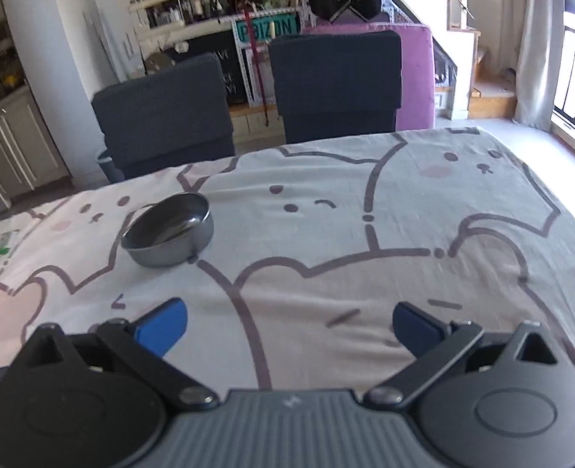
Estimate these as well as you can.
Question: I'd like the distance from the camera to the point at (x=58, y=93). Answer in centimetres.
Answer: The distance from the camera to the point at (x=58, y=93) is 156.9 centimetres.

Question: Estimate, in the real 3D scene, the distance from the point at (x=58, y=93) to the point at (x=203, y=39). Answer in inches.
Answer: The straight-line distance between the point at (x=58, y=93) and the point at (x=203, y=39) is 41.3 inches.

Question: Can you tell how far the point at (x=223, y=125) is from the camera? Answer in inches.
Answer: Measured from the camera, the point at (x=223, y=125) is 34.4 inches away.

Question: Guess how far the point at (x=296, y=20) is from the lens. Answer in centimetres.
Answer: The distance from the camera to the point at (x=296, y=20) is 154.4 centimetres.

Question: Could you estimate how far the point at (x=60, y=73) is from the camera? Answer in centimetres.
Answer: Along the camera's viewing axis, the point at (x=60, y=73) is 147.9 centimetres out.

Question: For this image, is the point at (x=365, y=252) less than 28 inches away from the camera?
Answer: yes

